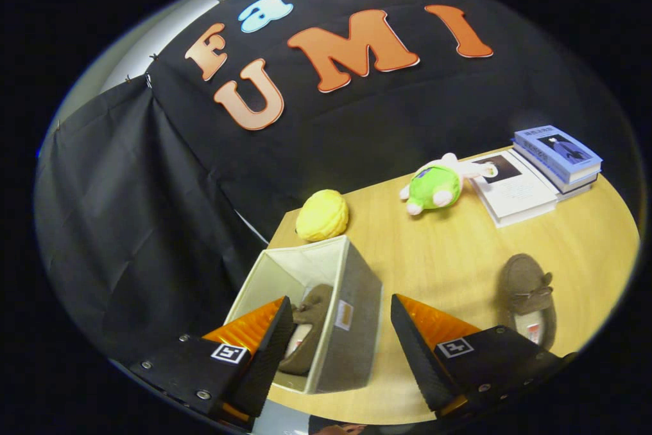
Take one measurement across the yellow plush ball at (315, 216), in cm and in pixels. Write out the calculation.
Real size ≈ 15.3 cm
Edge pixels: (295, 221), (348, 208)
Apparent size = √((348 − 295)² + (221 − 208)²) = 55 px
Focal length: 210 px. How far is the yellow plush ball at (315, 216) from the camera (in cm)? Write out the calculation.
Distance from the camera = focal length × real size ÷ apparent size = 210 × 15.3 ÷ 55 = 58.4 cm
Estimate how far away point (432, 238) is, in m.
0.43
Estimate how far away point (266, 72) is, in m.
0.57
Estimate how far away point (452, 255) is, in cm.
36.9
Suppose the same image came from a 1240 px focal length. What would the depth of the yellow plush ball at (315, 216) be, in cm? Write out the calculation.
Distance from the camera = focal length × real size ÷ apparent size = 1240 × 15.3 ÷ 55 = 344.9 cm
